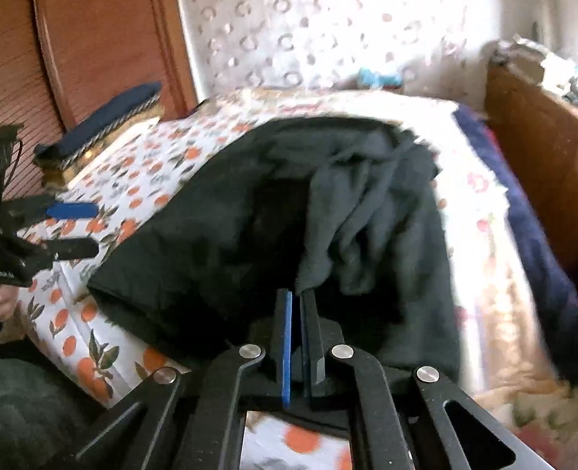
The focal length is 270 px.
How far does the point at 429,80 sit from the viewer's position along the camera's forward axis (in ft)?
5.38

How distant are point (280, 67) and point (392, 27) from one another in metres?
0.93

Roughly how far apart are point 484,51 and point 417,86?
2.182 ft

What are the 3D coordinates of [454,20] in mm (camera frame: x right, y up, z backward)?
(1163, 1512, -1232)

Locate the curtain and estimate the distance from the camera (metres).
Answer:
(319, 14), 1.522 metres

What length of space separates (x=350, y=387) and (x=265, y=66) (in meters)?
2.33

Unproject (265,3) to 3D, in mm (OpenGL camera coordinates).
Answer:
(-193, 1731, -1525)

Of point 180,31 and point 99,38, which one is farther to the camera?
point 180,31

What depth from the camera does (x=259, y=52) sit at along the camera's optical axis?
183.9cm

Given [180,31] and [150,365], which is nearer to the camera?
[150,365]

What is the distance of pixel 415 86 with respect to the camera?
5.619 ft

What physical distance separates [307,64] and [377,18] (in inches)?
26.18

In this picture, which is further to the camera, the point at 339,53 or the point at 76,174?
the point at 339,53

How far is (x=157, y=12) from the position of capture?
3.091ft

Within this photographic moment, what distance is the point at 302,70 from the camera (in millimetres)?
1881

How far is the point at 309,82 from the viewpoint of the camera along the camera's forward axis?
1945mm

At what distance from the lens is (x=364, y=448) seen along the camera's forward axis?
0.142ft

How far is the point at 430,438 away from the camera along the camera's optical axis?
0.152 feet
